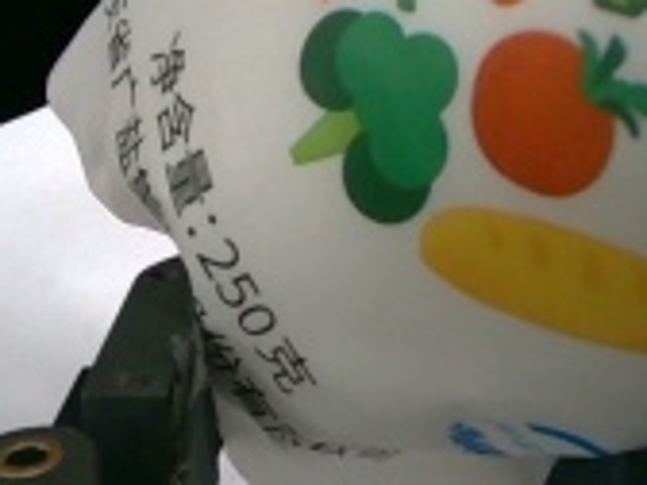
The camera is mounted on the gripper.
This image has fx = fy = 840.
- Report the depth value at point <579, 475>.
[A] 3 in
[B] 2 in
- A
- Range to the pouch @ <645, 132>? Report lengths in inches.
- 2 in.
- Is point <448, 479> or is point <398, 232> the farther one from the camera?
[A] point <398, 232>
[B] point <448, 479>
- B
